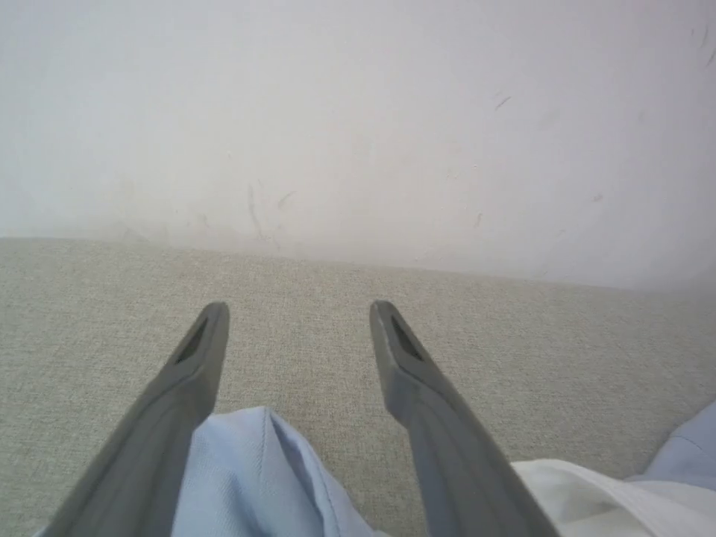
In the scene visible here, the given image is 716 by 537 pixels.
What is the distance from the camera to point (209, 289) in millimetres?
276

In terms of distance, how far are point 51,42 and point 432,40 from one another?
346mm

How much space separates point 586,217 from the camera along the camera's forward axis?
455mm

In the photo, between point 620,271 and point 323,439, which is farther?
point 620,271

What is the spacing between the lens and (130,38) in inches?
11.65

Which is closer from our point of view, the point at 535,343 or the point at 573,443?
the point at 573,443

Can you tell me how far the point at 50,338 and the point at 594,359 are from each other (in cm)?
37.4

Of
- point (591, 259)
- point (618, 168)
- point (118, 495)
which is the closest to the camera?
point (118, 495)

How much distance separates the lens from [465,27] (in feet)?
1.042

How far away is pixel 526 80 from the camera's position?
351mm

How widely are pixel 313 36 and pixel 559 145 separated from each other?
268 millimetres

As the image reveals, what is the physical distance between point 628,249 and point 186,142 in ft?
1.769

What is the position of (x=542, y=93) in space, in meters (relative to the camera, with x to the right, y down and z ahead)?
(0.173, -0.165, 0.359)

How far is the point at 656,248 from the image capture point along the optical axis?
0.492m

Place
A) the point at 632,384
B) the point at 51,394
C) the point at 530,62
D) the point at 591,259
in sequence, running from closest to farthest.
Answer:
1. the point at 51,394
2. the point at 632,384
3. the point at 530,62
4. the point at 591,259

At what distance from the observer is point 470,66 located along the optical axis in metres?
0.338

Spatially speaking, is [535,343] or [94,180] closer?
[535,343]

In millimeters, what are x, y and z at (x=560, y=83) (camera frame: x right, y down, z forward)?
(187, -172, 355)

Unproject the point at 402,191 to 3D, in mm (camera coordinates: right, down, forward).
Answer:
(48, -86, 416)

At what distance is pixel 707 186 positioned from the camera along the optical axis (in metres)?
0.438

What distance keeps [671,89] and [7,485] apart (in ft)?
1.884

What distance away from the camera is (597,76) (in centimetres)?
35.3

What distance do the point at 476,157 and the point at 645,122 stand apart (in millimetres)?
166
